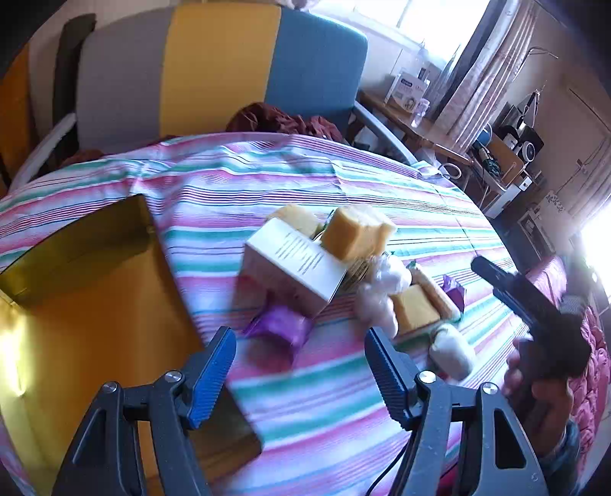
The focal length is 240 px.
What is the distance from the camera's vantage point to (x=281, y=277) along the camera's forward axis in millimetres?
224

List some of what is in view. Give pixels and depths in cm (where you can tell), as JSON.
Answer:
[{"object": "striped armchair", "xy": [214, 73], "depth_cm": 55.0}, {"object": "shiny gold tray", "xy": [76, 305]}, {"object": "gauze roll", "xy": [452, 351], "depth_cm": 23.1}, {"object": "white carton", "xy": [294, 267], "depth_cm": 21.8}, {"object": "striped tablecloth", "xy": [305, 183], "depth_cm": 37.3}, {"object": "purple packet", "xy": [280, 332], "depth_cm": 19.9}]

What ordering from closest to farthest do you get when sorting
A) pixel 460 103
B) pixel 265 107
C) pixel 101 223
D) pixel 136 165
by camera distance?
pixel 101 223 → pixel 136 165 → pixel 265 107 → pixel 460 103

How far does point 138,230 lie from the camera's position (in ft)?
0.77

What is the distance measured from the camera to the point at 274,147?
0.41 meters

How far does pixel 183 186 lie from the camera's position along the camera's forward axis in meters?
0.29

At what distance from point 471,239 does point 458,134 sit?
1187 mm

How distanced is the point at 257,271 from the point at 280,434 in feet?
0.54

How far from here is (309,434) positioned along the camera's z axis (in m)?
0.18

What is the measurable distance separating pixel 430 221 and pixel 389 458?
44.3 centimetres

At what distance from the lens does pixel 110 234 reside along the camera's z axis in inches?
8.43

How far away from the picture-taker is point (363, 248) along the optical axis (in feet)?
0.84

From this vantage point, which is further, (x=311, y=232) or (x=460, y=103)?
(x=460, y=103)

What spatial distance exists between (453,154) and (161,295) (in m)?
1.21

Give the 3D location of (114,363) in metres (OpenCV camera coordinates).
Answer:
(-0.183, 0.095, 0.163)

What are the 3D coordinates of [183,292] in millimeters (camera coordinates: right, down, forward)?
(-119, 27, 217)

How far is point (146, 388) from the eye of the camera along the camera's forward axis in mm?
65

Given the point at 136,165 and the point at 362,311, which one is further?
the point at 136,165
